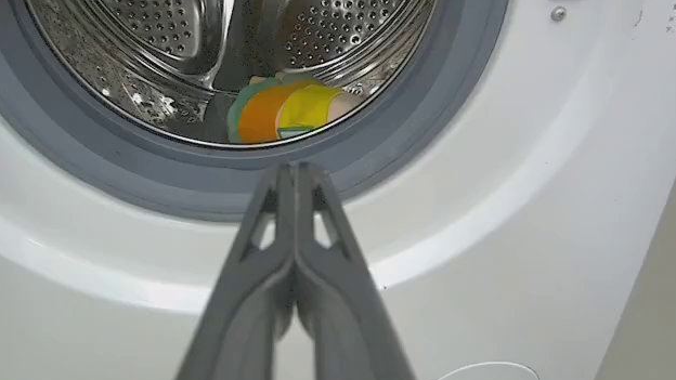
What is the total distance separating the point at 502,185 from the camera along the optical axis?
1.314 feet

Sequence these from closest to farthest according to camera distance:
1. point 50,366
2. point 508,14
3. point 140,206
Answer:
point 508,14
point 140,206
point 50,366

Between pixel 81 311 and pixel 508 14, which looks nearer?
pixel 508 14

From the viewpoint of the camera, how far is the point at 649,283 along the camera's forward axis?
2.508 feet

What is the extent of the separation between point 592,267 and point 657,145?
116 millimetres

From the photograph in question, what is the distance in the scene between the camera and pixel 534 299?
457 mm

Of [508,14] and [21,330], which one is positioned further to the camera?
[21,330]

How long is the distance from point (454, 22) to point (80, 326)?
14.74 inches

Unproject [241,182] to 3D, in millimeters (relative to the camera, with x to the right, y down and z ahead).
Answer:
(-77, -6, 413)

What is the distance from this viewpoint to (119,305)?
42.1 cm

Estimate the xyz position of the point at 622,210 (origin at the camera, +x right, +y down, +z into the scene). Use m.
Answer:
(0.209, 0.015, 0.404)

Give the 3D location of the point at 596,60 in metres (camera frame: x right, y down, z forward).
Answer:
(0.166, -0.084, 0.344)

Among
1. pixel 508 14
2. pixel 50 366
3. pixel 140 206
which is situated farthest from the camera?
pixel 50 366

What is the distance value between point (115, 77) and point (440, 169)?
293 millimetres

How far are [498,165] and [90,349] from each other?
1.207 ft

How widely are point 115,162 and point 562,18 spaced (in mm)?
317

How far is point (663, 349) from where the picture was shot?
26.97 inches

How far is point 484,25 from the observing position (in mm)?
327

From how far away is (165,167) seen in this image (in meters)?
0.410

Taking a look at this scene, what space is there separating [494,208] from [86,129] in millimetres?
308

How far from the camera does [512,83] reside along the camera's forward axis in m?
0.357

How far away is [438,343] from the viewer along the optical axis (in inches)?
18.93
